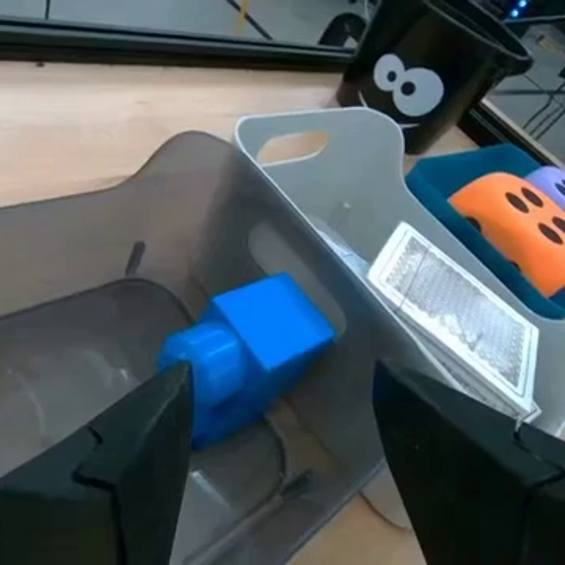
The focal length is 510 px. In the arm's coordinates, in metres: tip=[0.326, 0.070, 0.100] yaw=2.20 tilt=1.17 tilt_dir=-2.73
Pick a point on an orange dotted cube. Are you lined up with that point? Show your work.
Orange dotted cube: at (531, 229)
Spot straight below the gripper: (121, 533)
Offset right in the image ~ 0.184 m
Offset up in the image ~ 0.161 m
Image right, in the arm's axes = (cos(yaw), sin(yaw)) = (cos(2.20), sin(2.20)) = (-0.589, 0.808)
Image up, in the arm's axes = (-sin(yaw), cos(yaw)) = (-0.808, -0.589)
Move = offset right * image right + offset up * image up = 0.184 * (-0.589, 0.808) + 0.161 * (-0.808, -0.589) = (-0.238, 0.054) m
Target = tip + move = (0.326, 0.070) + (-0.238, 0.054) = (0.088, 0.124) m
Length of the move = sqrt((-0.238)**2 + 0.054**2) = 0.244 m
Lined up (within 0.02 m)? 0.244 >= 0.02, so no
